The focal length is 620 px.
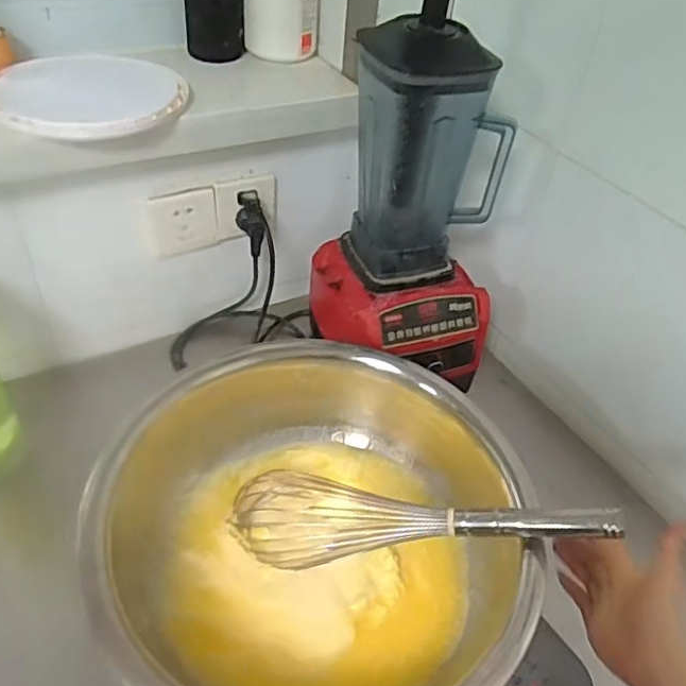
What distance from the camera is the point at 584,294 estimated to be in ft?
2.601

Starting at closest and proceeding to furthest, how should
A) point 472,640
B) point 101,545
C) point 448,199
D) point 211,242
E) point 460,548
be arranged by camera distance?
point 101,545
point 472,640
point 460,548
point 448,199
point 211,242

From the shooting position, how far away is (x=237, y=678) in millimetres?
530

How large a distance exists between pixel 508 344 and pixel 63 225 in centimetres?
64.5

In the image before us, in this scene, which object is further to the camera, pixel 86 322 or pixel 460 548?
pixel 86 322

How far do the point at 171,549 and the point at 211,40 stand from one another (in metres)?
0.631

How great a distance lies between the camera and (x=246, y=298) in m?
0.963

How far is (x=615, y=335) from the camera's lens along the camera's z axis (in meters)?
0.771

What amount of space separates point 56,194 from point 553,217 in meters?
0.622

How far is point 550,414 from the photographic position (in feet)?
2.991

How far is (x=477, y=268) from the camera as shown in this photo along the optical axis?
3.256ft

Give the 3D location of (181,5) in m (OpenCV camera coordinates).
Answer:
(-0.211, -0.440, 0.820)

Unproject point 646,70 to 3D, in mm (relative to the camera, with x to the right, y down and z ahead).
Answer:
(312, -280, 626)

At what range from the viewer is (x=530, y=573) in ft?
1.720

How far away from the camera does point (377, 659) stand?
0.551m

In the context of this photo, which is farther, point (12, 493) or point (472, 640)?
point (12, 493)

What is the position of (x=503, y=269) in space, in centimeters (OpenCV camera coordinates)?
(24.0, -11.0, 91.4)

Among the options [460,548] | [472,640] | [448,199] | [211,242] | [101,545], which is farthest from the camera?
[211,242]

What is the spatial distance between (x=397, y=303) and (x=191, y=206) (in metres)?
0.304

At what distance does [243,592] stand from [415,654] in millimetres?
167

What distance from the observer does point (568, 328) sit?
83.8 centimetres

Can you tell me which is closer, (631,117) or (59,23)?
(631,117)

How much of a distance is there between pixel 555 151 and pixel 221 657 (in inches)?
25.98
